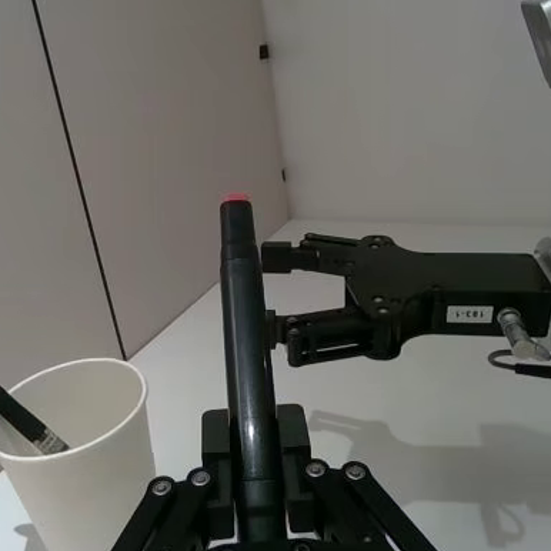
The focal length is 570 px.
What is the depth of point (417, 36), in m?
0.670
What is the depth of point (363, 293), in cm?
27.4
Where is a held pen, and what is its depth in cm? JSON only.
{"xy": [241, 331], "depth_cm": 17.7}
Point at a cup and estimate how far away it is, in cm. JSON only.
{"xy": [80, 467], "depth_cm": 27.4}
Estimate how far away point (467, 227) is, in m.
0.731
